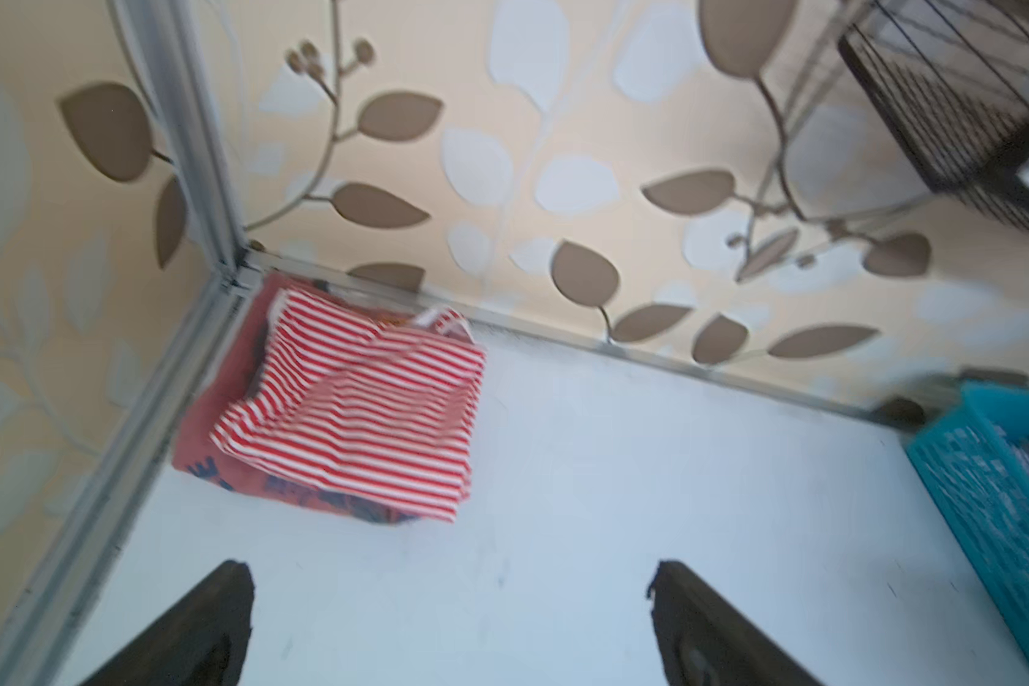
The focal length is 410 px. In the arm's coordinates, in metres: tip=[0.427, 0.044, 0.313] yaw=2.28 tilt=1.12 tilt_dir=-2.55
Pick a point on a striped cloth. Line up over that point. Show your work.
Striped cloth: at (359, 417)
Going straight down, the gripper lands at: (362, 655)
Offset right in the picture ≈ -0.027 m
Offset up in the picture ≈ 0.159 m
Picture right, in the arm's axes = (cos(yaw), sin(yaw)) = (cos(2.28), sin(2.28)) = (-0.651, 0.759)
Picture up, in the arm's axes = (-sin(yaw), cos(yaw)) = (-0.759, -0.651)
Move = offset right × picture right + offset up × picture up = -0.027 × (-0.651, 0.759) + 0.159 × (-0.759, -0.651) = (-0.103, -0.124) m
Target = tip + move = (0.427, 0.044) + (-0.103, -0.124) = (0.324, -0.080) m
Distance to move = √((-0.103)² + (-0.124)²) = 0.161 m
Already lined up (within 0.02 m)? 0.161 ≥ 0.02, so no
